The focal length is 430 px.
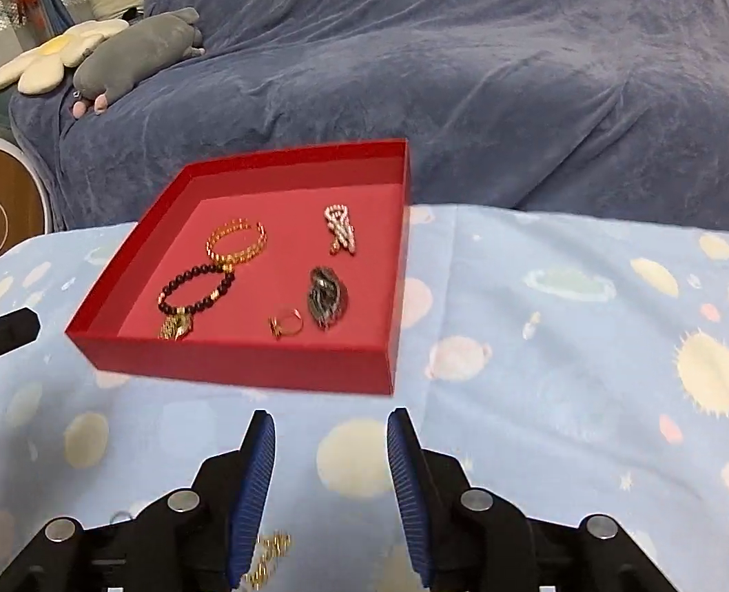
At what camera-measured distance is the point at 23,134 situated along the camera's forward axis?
2.878 feet

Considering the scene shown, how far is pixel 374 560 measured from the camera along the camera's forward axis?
0.182m

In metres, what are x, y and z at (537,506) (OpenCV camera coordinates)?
(0.092, 0.107, 0.187)

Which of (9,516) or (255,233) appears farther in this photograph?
(255,233)

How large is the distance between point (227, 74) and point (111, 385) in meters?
0.824

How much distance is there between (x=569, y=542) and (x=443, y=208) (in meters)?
0.333

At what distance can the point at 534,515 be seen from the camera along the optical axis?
0.605 ft

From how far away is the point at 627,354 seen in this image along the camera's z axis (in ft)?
0.777

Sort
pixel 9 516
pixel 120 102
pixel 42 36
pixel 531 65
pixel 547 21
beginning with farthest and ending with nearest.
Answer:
pixel 42 36 > pixel 120 102 > pixel 547 21 > pixel 531 65 > pixel 9 516

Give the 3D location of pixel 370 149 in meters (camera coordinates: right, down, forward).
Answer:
(0.007, -0.139, 0.387)

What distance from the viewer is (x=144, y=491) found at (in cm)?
21.7

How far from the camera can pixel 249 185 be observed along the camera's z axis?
43.1 cm

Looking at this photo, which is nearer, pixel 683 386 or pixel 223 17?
pixel 683 386

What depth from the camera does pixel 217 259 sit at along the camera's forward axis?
1.168 feet

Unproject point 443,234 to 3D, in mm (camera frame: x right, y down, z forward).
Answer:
(66, -51, 346)

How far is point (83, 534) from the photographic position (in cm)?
5.8

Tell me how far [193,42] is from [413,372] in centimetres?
130.6

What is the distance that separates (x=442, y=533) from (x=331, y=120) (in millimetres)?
798

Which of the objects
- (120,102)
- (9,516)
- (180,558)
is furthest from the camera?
(120,102)

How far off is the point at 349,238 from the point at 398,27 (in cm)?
82.5

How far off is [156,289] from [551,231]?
34.6 cm

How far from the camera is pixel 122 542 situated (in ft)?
0.205
